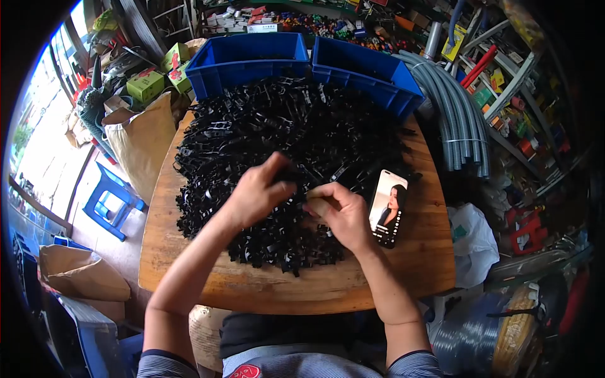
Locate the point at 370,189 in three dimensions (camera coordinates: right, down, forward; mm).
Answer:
(137, -14, 391)

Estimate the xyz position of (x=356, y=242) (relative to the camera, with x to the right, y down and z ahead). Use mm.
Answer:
(71, 63, 254)

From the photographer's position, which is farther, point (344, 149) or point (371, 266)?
point (344, 149)

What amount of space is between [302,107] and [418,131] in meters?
0.407

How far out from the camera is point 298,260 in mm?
333

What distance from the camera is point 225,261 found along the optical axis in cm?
31.8

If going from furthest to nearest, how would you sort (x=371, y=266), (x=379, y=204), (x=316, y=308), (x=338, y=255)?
(x=379, y=204)
(x=338, y=255)
(x=316, y=308)
(x=371, y=266)

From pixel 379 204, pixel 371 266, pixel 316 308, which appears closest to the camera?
pixel 371 266

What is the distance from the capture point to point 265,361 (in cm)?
19.2

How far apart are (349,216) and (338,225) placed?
2.0 centimetres

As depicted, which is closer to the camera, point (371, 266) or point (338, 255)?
point (371, 266)

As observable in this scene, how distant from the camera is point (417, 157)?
0.489m

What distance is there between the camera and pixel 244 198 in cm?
23.0

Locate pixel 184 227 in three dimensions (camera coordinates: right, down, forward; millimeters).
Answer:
(-235, 60, 322)

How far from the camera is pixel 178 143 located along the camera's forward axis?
399 millimetres

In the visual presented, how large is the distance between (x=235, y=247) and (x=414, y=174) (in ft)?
1.469

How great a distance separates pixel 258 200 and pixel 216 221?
2.46 inches

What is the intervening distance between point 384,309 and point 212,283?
1.018ft

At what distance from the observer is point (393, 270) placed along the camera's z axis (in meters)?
0.329

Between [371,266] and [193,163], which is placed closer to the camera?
[371,266]

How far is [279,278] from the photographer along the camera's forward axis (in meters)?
0.319

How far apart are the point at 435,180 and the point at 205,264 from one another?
0.575m

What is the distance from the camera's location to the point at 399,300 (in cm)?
26.2
